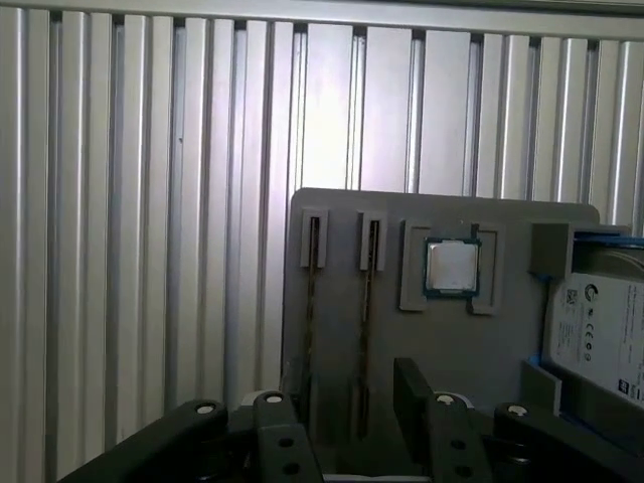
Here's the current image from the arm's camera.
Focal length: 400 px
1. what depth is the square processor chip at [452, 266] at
0.250 m
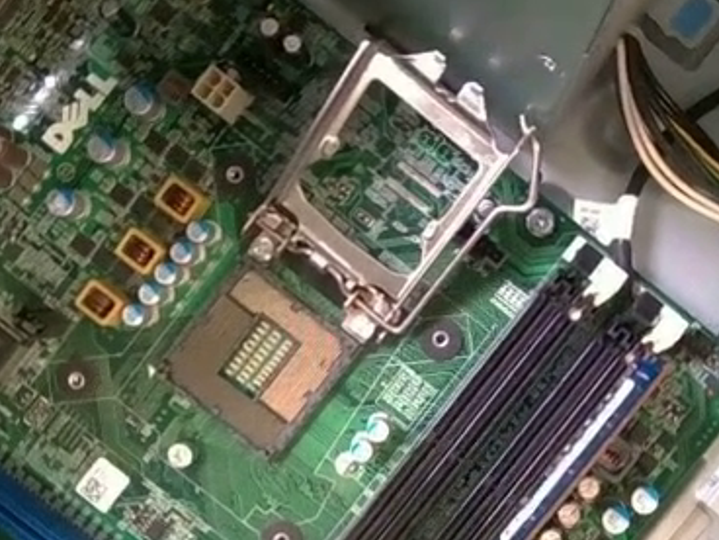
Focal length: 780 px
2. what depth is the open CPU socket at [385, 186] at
0.222 m
